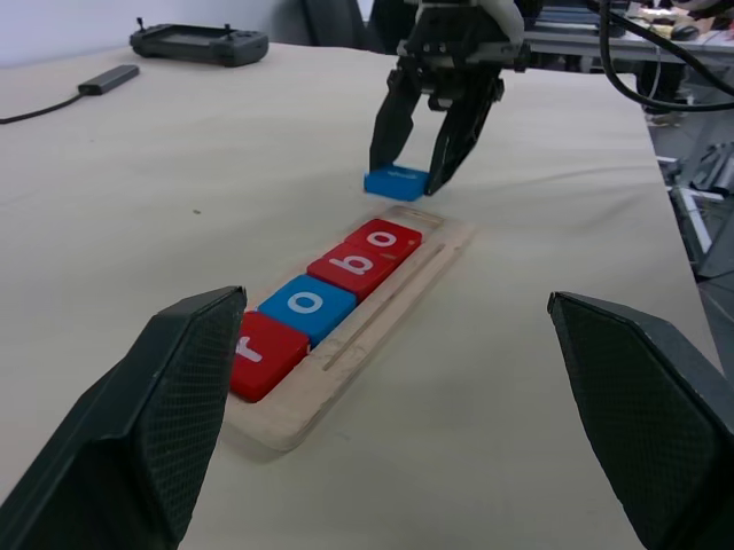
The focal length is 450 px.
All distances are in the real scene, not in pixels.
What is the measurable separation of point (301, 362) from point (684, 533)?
12.0 centimetres

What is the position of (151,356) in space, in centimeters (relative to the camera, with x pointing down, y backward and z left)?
(1.1, -6.5, 3.1)

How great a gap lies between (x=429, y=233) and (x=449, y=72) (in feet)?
0.32

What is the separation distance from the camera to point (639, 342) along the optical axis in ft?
0.23

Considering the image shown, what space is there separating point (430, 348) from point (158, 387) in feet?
0.44

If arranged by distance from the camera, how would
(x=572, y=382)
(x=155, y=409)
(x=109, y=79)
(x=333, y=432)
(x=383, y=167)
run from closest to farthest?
1. (x=155, y=409)
2. (x=572, y=382)
3. (x=333, y=432)
4. (x=383, y=167)
5. (x=109, y=79)

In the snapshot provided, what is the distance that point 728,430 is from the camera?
0.06m

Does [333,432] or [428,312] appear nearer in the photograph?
[333,432]

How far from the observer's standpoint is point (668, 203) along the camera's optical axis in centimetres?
30.4

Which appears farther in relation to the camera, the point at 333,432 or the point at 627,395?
the point at 333,432

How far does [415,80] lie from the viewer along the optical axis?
272mm

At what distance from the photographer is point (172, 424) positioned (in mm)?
65

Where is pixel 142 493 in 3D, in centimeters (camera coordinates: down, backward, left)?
(2.9, -6.1, 3.0)

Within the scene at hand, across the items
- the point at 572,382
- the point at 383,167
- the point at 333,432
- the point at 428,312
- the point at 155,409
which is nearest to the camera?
the point at 155,409

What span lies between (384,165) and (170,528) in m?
0.24

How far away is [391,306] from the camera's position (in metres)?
0.19

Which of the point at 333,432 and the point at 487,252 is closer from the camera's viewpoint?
the point at 333,432

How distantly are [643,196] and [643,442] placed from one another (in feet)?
0.96

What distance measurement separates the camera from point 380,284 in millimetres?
204

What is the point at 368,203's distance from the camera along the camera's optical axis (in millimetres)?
267

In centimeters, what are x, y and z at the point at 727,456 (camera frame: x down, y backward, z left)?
(2.2, -5.6, -4.5)

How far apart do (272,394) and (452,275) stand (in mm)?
114

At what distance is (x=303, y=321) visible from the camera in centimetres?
17.1
